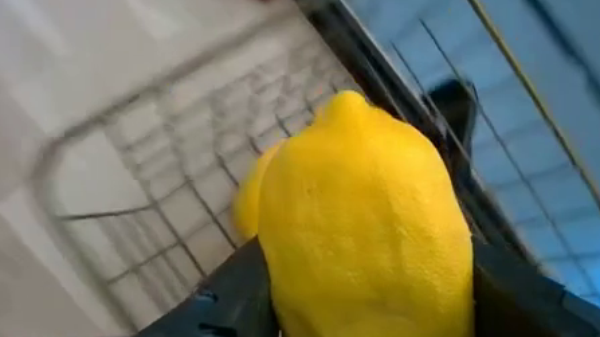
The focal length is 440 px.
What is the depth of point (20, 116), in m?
0.262
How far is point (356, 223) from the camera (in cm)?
8.1
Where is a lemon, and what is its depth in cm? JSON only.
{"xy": [363, 258], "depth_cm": 8.0}
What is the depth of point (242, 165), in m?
0.300
